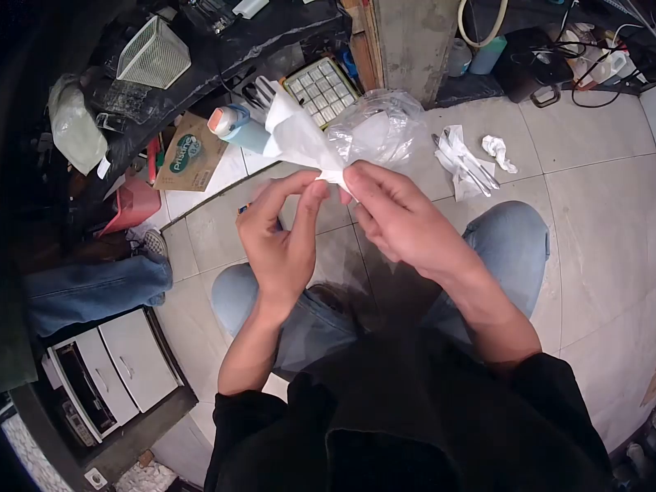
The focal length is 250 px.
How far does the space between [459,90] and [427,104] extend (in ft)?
0.377

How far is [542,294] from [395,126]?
656 millimetres

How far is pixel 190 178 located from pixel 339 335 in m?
0.636

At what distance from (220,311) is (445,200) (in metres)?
0.587

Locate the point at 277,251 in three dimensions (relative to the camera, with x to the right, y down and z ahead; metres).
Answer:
(-0.040, 0.004, 0.201)

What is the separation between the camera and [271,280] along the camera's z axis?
211 mm

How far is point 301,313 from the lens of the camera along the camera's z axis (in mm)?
366

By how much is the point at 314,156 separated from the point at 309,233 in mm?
64

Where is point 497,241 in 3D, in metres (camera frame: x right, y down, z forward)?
(0.196, -0.008, 0.246)

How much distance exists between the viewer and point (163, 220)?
0.884 meters

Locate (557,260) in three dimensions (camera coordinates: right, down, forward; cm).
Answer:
(70.6, 3.6, 53.7)

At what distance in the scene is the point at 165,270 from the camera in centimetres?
88.6

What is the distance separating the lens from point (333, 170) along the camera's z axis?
196mm

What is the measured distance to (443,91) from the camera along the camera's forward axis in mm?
547

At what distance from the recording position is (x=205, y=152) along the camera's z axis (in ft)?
2.205

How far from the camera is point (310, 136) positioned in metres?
0.180

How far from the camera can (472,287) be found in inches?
7.70

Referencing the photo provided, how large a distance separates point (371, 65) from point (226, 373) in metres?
0.557
